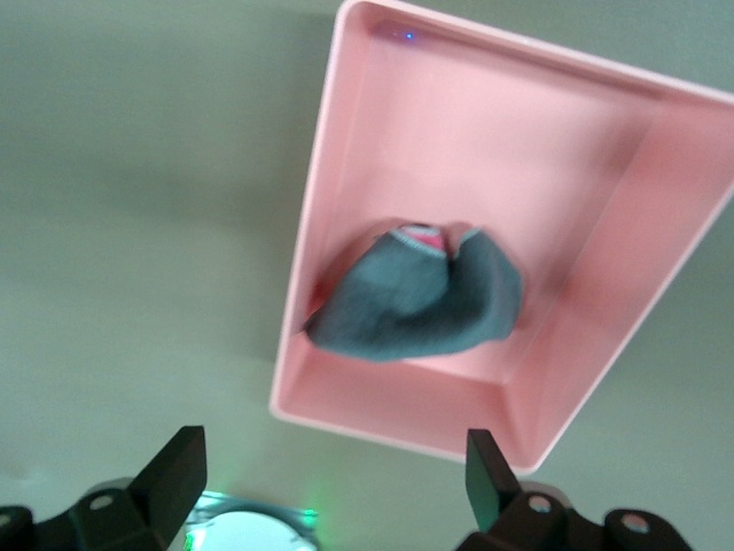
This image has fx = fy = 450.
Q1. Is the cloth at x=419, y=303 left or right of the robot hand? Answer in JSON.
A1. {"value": "right"}

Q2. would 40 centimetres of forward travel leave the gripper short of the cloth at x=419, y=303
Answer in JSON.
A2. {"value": false}

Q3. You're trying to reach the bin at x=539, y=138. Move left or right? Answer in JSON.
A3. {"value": "right"}

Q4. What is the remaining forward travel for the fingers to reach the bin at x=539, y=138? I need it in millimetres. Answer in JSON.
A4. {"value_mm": 196}

